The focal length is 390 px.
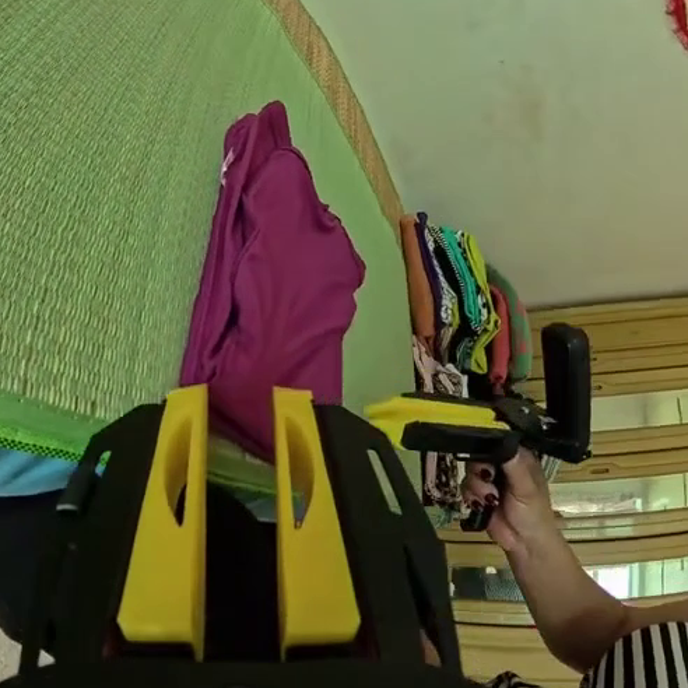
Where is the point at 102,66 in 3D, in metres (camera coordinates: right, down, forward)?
(-0.205, -0.280, 0.279)

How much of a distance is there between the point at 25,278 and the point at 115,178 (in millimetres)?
136

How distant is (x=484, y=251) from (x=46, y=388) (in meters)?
2.33

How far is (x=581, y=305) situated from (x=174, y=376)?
296.4cm

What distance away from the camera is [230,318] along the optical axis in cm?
34.7

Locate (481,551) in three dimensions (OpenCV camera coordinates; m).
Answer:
(0.917, 1.219, 2.187)

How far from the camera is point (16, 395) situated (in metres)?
0.17

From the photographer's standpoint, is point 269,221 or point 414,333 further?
point 414,333

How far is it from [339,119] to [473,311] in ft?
2.80

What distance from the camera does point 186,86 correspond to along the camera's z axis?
40.7 cm

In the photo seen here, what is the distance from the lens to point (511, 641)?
184.0 cm

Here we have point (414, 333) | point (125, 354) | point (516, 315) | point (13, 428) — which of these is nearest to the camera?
point (13, 428)

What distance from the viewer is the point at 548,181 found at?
1703 millimetres

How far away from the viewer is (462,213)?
1957 millimetres

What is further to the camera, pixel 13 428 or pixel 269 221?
pixel 269 221

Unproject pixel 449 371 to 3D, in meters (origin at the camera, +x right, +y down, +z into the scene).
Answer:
(0.425, 0.099, 1.574)

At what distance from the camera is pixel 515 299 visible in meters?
2.16

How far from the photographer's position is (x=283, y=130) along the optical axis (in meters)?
0.53

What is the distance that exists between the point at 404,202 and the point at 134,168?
1.75m

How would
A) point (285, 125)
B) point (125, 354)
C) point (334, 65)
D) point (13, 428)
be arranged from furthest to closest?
1. point (334, 65)
2. point (285, 125)
3. point (125, 354)
4. point (13, 428)

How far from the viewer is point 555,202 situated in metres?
1.82

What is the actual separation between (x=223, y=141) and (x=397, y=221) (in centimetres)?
130.9

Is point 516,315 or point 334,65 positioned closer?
point 334,65
